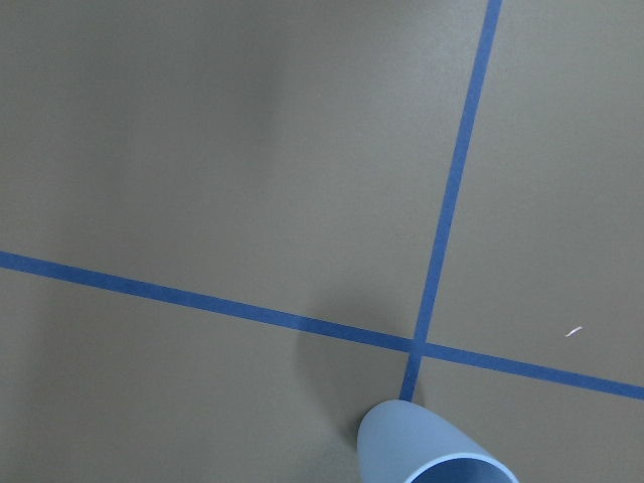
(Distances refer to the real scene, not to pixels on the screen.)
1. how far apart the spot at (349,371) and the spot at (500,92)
22.8cm
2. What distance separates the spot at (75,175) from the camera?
29.8cm
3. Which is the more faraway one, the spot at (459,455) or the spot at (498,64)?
the spot at (498,64)
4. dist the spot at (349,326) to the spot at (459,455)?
11.8cm
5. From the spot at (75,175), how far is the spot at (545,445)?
38.7cm
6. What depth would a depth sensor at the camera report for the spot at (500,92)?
33.7cm
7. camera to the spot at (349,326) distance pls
32.9cm
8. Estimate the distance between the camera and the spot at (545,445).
35.6cm
